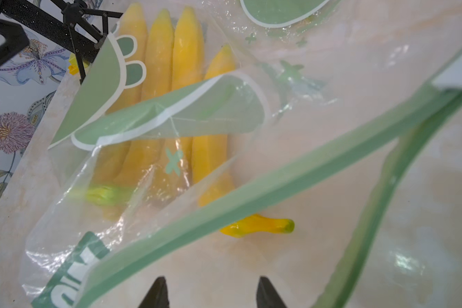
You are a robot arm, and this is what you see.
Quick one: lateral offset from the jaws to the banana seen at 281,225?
Estimate: 51 mm right.
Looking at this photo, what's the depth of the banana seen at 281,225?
Roughly 183 mm from the viewpoint.
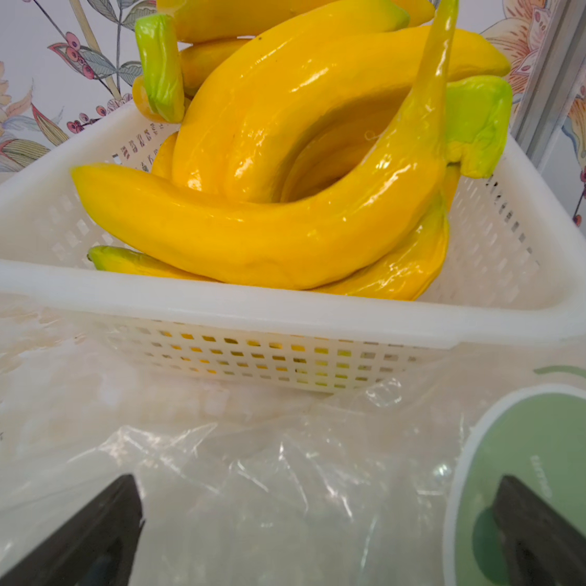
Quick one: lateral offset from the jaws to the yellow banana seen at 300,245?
Estimate: 10 mm left.
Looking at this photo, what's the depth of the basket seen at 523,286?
Roughly 163 mm from the viewpoint.
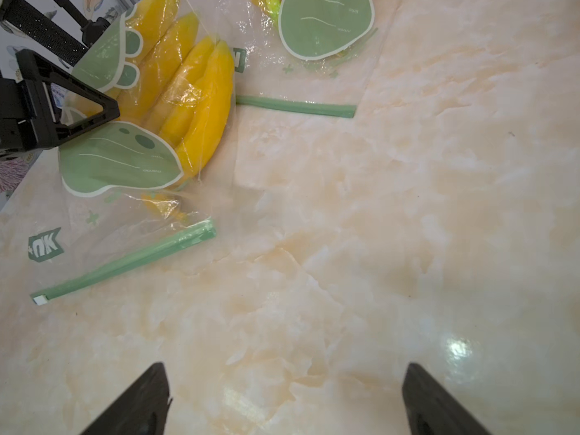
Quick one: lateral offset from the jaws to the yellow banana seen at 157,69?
Estimate: 140 mm left.
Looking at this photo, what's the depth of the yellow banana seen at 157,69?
Roughly 286 mm from the viewpoint.
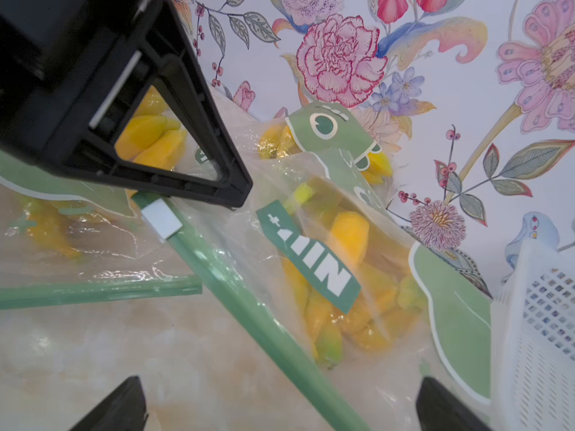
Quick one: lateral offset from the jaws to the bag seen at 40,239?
Estimate: 221 mm left.
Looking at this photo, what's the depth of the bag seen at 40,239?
Roughly 258 mm from the viewpoint.
